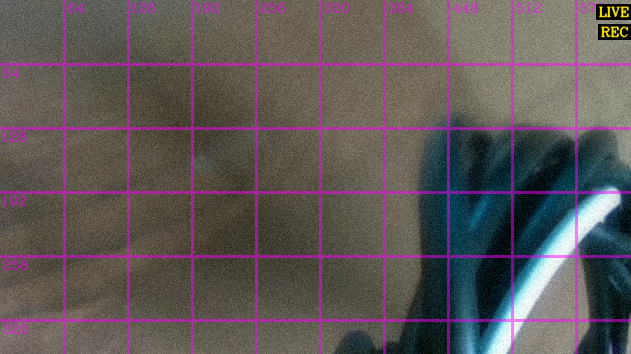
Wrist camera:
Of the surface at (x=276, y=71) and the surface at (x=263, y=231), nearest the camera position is the surface at (x=263, y=231).
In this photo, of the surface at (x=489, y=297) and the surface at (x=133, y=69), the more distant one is the surface at (x=133, y=69).
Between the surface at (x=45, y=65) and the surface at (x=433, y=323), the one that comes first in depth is the surface at (x=433, y=323).
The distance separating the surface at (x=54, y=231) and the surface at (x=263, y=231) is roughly 138 millimeters.
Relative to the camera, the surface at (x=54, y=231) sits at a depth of 344 millimeters.
